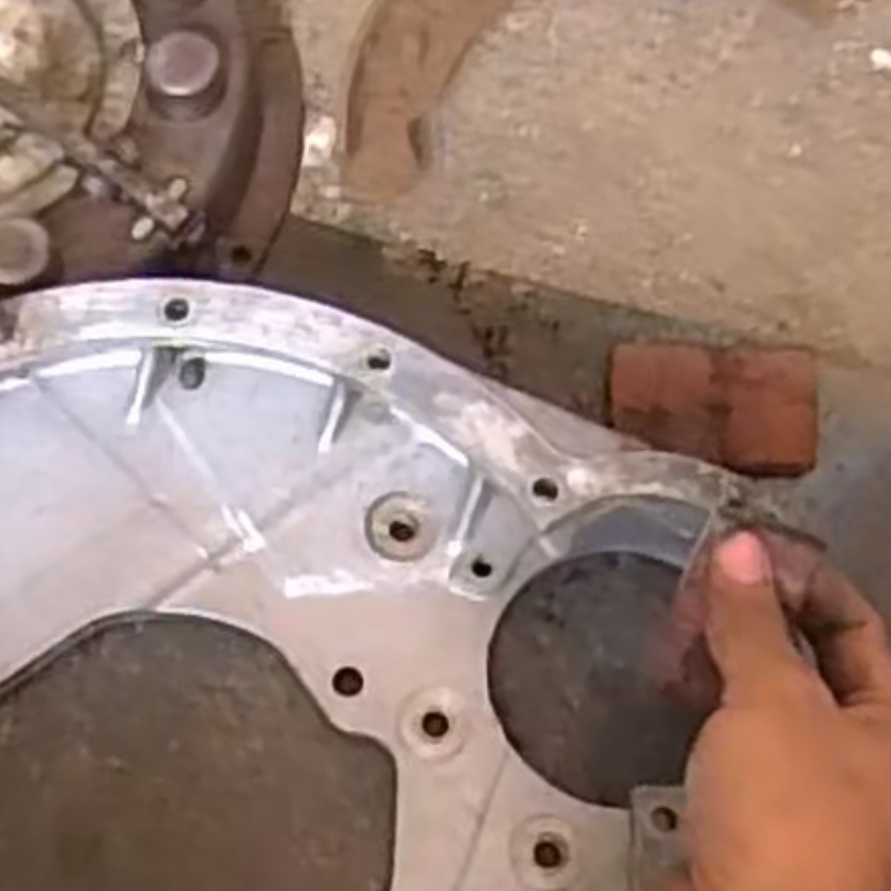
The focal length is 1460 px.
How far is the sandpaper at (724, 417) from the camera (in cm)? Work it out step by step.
Endpoints: (605, 401), (819, 413)
Real size ~ 8.2 cm
Size in the image = sqrt((819 - 605)**2 + (413 - 401)**2) = 214 px
Depth = focal length * real size / size in the image = 1460 * 8.2 / 214 = 55.9 cm
